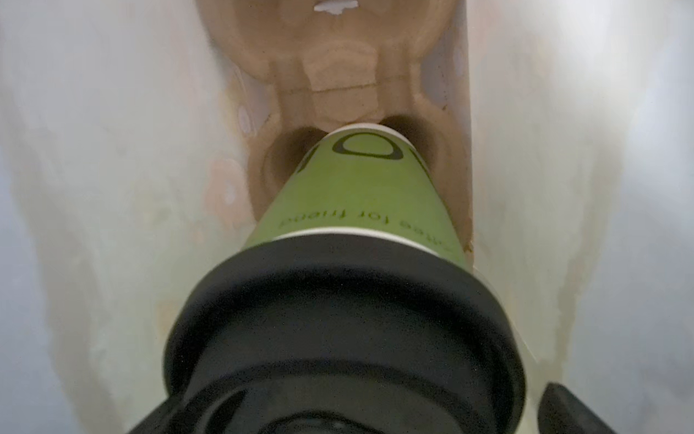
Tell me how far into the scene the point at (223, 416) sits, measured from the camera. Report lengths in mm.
Looking through the camera, the point at (223, 416) is about 78mm away.
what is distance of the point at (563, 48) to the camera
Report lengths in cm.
From the viewpoint of this photo, the point at (563, 48) is 18.6cm away.
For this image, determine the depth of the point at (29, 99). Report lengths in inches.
The point at (29, 99) lies at roughly 8.3in from the camera.
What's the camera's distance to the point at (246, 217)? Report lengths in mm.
The range from the camera to the point at (246, 217) is 235mm.
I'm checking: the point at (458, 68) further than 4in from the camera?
Yes
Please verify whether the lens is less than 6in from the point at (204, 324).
Yes
